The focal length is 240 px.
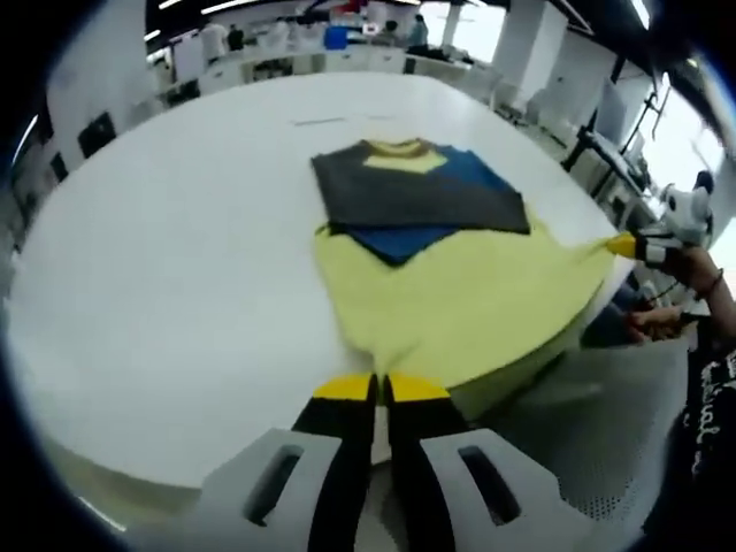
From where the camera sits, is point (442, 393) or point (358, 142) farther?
point (358, 142)

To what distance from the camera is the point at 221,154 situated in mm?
359

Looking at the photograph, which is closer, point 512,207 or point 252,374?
point 252,374

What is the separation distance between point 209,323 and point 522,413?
1.052 feet

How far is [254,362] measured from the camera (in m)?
0.19

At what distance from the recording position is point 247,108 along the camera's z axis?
501 mm

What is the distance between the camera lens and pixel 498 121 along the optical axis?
65.9 centimetres

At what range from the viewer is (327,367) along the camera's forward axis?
0.19 metres

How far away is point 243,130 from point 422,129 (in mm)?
404

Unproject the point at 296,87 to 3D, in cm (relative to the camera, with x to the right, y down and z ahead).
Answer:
(-26.8, -60.7, 61.5)

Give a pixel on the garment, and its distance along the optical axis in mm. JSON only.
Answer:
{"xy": [443, 276], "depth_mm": 259}

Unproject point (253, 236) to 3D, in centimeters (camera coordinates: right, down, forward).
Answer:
(-14.5, -4.0, 26.0)

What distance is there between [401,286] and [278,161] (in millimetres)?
288

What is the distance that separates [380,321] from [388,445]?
11.4cm

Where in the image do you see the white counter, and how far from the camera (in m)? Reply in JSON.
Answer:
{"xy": [173, 253], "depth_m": 0.232}

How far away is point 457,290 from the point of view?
0.820 ft

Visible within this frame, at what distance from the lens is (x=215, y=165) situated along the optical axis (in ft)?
1.11

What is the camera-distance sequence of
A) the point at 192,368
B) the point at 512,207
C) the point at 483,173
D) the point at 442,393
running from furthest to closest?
the point at 483,173 > the point at 512,207 > the point at 192,368 > the point at 442,393

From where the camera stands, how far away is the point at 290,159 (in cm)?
35.5
